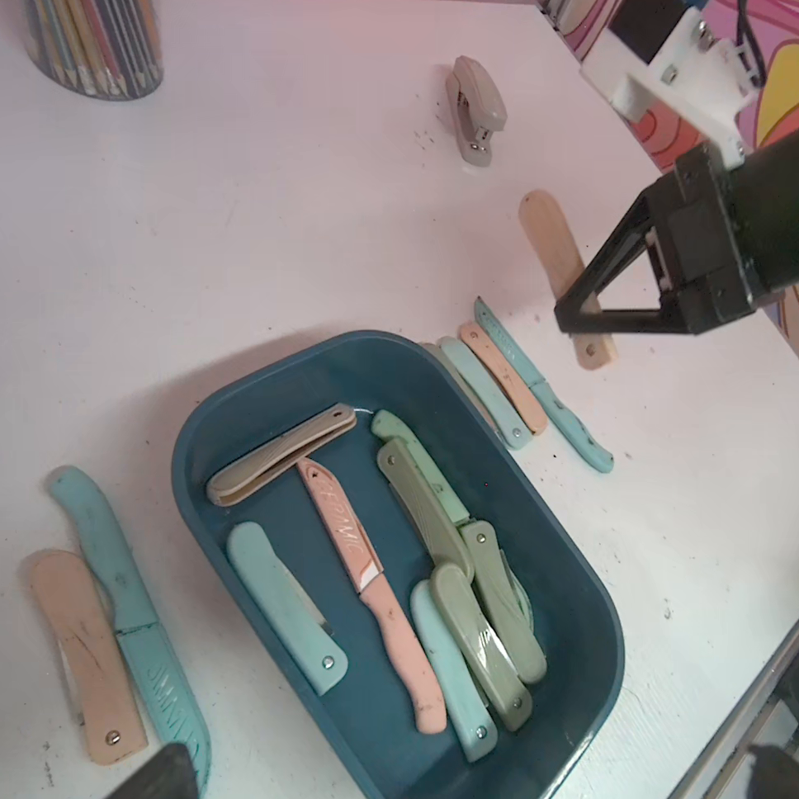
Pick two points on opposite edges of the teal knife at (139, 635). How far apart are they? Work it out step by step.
Real span ≈ 16.5 cm
Endpoints: (68, 466), (205, 791)
Apparent span = √((205 − 68)² + (791 − 466)²) = 353 px
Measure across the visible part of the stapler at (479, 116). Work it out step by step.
Real span ≈ 9.8 cm
Endpoints: (466, 56), (489, 163)
Apparent span = √((489 − 466)² + (163 − 56)²) = 109 px
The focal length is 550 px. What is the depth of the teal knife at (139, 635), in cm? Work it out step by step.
Distance = focal length × real span ÷ apparent span = 550 × 16.5 ÷ 353 = 25.7 cm
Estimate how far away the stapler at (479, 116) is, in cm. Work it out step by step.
Distance = focal length × real span ÷ apparent span = 550 × 9.8 ÷ 109 = 49.4 cm
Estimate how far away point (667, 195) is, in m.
0.24
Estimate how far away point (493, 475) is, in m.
0.34
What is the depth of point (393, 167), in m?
0.48
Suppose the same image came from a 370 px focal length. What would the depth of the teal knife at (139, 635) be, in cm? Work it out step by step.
Distance = focal length × real span ÷ apparent span = 370 × 16.5 ÷ 353 = 17.3 cm
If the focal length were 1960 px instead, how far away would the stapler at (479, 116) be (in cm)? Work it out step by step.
Distance = focal length × real span ÷ apparent span = 1960 × 9.8 ÷ 109 = 176.2 cm
